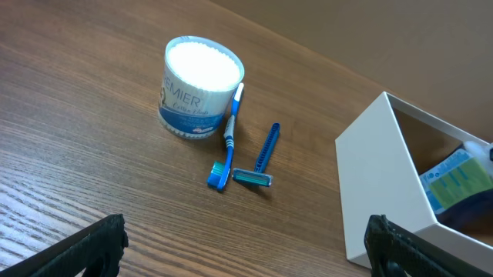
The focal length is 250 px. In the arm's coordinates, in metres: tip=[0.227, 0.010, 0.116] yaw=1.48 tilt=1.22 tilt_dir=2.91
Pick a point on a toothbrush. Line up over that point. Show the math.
Toothbrush: at (219, 172)
Going straight down, the gripper lands: below the picture
Error right in the picture ~ 0.019 m
Error up in the picture ~ 0.109 m
Picture right, in the arm's axes = (cos(yaw), sin(yaw)) = (cos(1.48), sin(1.48)) = (0.091, 0.996)
Picture up, in the arm's axes = (-sin(yaw), cos(yaw)) = (-0.996, 0.091)
Move = error right * picture right + error up * picture up = 0.019 * (0.091, 0.996) + 0.109 * (-0.996, 0.091) = (-0.107, 0.029) m
New position = tip + move = (0.227, 0.010) + (-0.107, 0.029) = (0.120, 0.039) m
Distance to move = sqrt((-0.107)**2 + 0.029**2) = 0.111 m
Lined up already (within 0.02 m)? 0.111 >= 0.02, so no
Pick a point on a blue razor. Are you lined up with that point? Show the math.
Blue razor: at (254, 178)
Going straight down, the gripper lands: below the picture
Error right in the picture ~ 0.056 m
Error up in the picture ~ 0.110 m
Picture right, in the arm's axes = (cos(yaw), sin(yaw)) = (cos(1.48), sin(1.48)) = (0.091, 0.996)
Picture up, in the arm's axes = (-sin(yaw), cos(yaw)) = (-0.996, 0.091)
Move = error right * picture right + error up * picture up = 0.056 * (0.091, 0.996) + 0.110 * (-0.996, 0.091) = (-0.104, 0.066) m
New position = tip + move = (0.227, 0.010) + (-0.104, 0.066) = (0.123, 0.076) m
Distance to move = sqrt((-0.104)**2 + 0.066**2) = 0.123 m
Lined up (within 0.02 m)? 0.123 >= 0.02, so no
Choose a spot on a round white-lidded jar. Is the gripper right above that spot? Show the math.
Round white-lidded jar: at (204, 70)
Going straight down, the gripper lands: below the picture
Error right in the picture ~ -0.023 m
Error up in the picture ~ 0.177 m
Picture right, in the arm's axes = (cos(yaw), sin(yaw)) = (cos(1.48), sin(1.48)) = (0.091, 0.996)
Picture up, in the arm's axes = (-sin(yaw), cos(yaw)) = (-0.996, 0.091)
Move = error right * picture right + error up * picture up = -0.023 * (0.091, 0.996) + 0.177 * (-0.996, 0.091) = (-0.178, -0.007) m
New position = tip + move = (0.227, 0.010) + (-0.178, -0.007) = (0.049, 0.003) m
Distance to move = sqrt((-0.178)**2 + (-0.007)**2) = 0.178 m
Lined up (within 0.02 m)? 0.178 >= 0.02, so no
